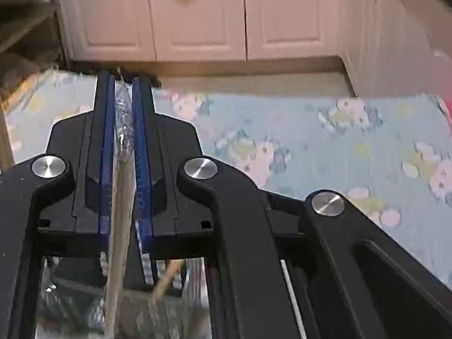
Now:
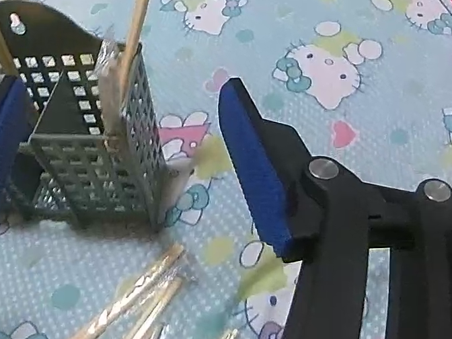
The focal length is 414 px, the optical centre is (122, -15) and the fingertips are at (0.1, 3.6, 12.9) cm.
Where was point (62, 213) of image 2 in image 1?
[109, 332]
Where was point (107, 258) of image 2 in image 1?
out of view
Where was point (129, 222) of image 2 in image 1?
out of view
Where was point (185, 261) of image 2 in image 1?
out of view
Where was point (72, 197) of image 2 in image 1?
[121, 322]
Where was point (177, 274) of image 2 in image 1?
out of view
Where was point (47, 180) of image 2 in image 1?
[99, 300]
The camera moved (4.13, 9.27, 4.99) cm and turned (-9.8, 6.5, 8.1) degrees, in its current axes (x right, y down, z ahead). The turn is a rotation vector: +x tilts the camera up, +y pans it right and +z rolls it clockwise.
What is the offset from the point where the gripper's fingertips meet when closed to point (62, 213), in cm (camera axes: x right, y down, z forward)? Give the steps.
Match in image 1: (109, 332)
Lens distortion: too large to triangulate
Estimated depth ≈ 28.0 cm
Right of the camera ≈ -4.6 cm
Down from the camera ≈ 17.5 cm
From the fingertips = (right, down, depth) - fingertips = (-4.6, 17.5, 28.0) - (0.1, 3.6, 12.9) = (-4.7, 13.9, 15.1) cm
Would the fingertips close on that exact spot? no
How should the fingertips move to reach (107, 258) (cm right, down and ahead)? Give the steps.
Match in image 1: out of view, so can't triangulate
Estimated depth ≈ 24.6 cm
Right of the camera ≈ -1.1 cm
Down from the camera ≈ 19.3 cm
From the fingertips = (right, down, depth) - fingertips = (-1.1, 19.3, 24.6) - (0.1, 3.6, 12.9) = (-1.2, 15.7, 11.7) cm
Would the fingertips close on that exact spot? no
